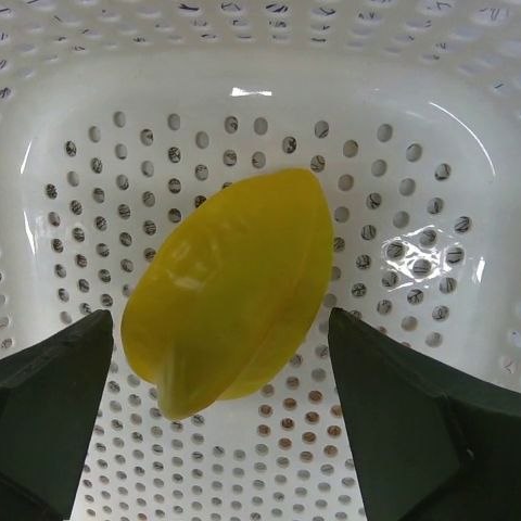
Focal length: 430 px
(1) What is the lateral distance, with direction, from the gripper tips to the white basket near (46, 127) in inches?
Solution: 2.7 in left
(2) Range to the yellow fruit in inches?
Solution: 5.0 in
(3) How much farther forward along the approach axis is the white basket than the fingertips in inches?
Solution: 2.6 in
